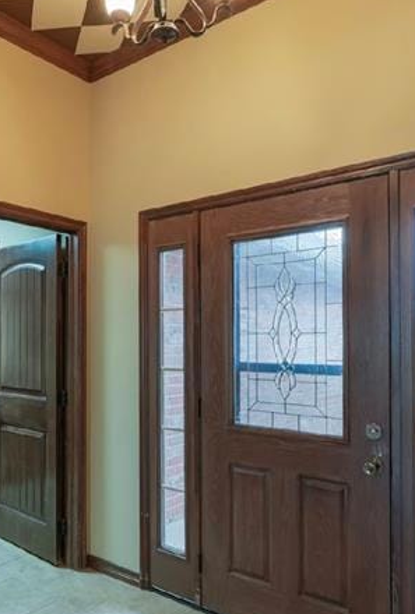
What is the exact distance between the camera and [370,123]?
2287mm

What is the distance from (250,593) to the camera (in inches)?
98.9

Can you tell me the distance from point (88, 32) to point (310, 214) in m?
1.64

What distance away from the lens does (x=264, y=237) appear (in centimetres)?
254

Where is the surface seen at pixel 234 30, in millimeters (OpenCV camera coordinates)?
(120, -1367, 2690)

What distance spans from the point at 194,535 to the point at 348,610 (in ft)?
2.57

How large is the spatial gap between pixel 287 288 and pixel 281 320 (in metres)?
0.15

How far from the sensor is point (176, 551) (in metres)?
2.76

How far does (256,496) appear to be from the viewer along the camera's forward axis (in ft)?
8.28

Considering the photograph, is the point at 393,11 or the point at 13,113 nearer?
the point at 393,11

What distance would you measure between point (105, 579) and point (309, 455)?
57.9 inches

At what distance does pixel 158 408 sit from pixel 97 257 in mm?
983

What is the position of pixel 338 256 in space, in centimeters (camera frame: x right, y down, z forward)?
(55, -22, 235)

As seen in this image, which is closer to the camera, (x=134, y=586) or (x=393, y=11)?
(x=393, y=11)

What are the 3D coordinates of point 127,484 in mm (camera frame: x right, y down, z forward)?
(-458, 1016, 2953)

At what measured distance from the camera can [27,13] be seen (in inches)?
107

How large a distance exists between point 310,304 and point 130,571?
1.81 m

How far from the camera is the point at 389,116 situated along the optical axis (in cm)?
225

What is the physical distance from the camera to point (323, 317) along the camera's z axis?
2.38m

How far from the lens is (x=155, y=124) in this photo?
116 inches
